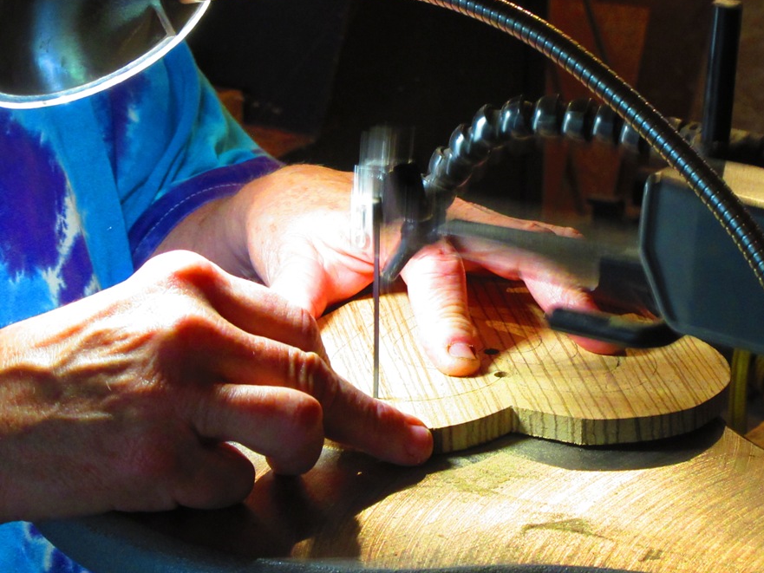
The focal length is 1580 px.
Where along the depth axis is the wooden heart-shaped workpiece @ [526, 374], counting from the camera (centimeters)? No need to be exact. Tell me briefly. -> From the viewpoint of this photo, the wooden heart-shaped workpiece @ [526, 374] is 69 centimeters away.
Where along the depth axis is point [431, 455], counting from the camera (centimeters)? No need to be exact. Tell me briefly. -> From the viewpoint of this photo, point [431, 455] is 66 centimeters away.
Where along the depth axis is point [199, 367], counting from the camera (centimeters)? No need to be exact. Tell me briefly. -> From the viewpoint of this photo, point [199, 367] is 61 centimeters away.
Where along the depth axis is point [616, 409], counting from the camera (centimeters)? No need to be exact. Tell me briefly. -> From the viewpoint of this photo, point [616, 409] is 66 centimeters away.
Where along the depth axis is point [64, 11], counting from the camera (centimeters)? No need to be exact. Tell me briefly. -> From the viewpoint of this photo, point [64, 11] is 57 centimeters away.
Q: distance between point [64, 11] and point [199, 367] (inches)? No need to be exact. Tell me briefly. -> In the real scene, point [64, 11] and point [199, 367] are separated by 6 inches, point to point.
